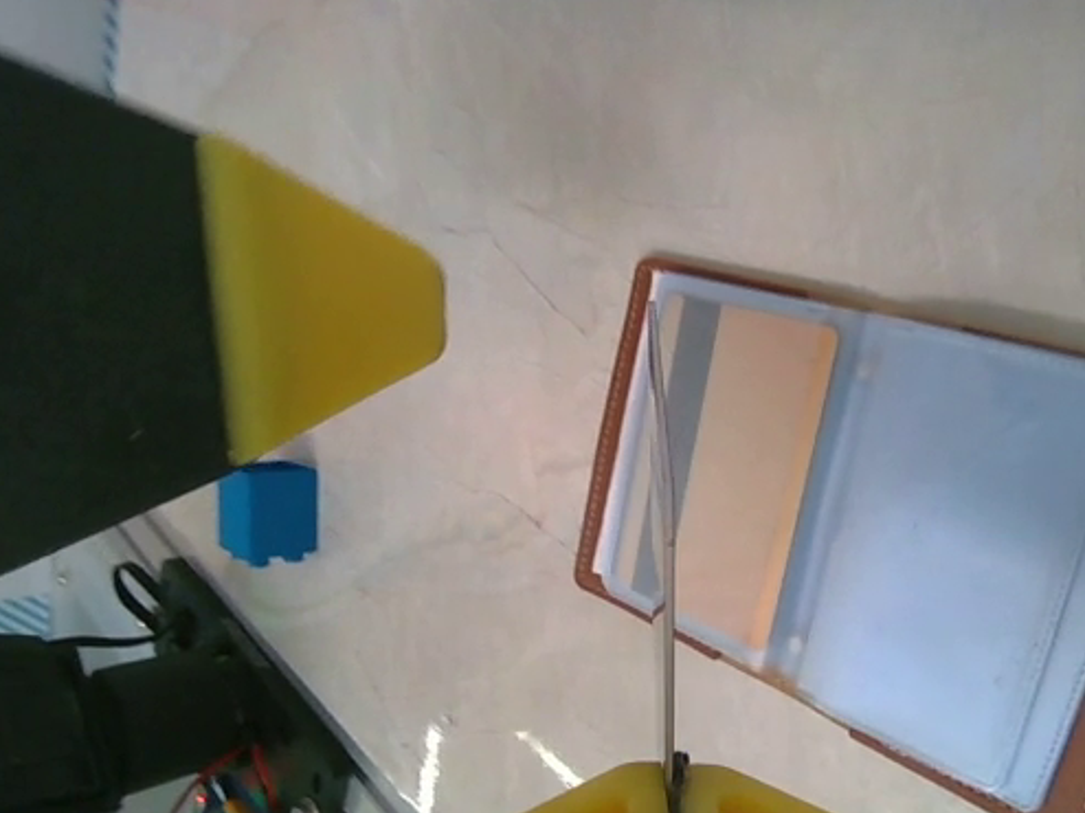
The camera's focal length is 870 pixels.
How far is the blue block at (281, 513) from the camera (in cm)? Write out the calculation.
Real size ≈ 4.3 cm
Opposite edges: (218, 513), (317, 513)
Apparent size = 317 − 218 = 99 px
Depth = focal length × real size / apparent size = 870 × 4.3 / 99 = 37.8 cm
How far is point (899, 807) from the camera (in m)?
0.217
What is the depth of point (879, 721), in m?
0.206
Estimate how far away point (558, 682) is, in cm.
29.5
